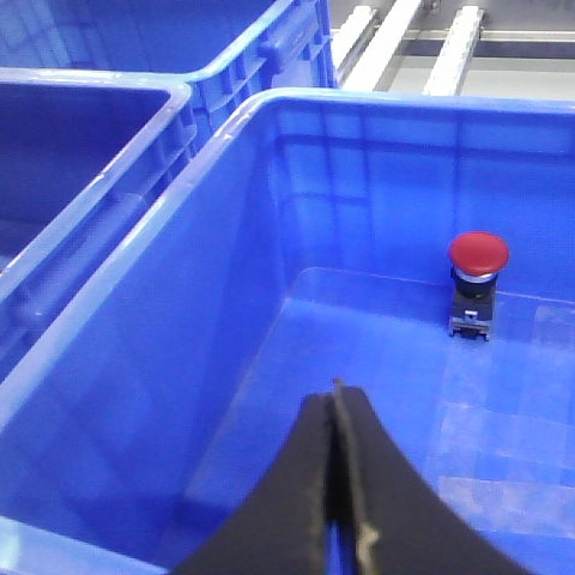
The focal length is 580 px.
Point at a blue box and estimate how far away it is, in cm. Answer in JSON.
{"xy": [65, 156], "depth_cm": 48.1}
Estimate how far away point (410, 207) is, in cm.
40.4
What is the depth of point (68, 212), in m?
0.30
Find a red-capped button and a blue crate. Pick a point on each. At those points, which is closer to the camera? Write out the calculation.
Red-capped button: pixel (477, 252), depth ≈ 36.7 cm
Blue crate: pixel (285, 270), depth ≈ 45.1 cm
Depths: 36.7 < 45.1
Answer: red-capped button
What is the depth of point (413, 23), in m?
0.79
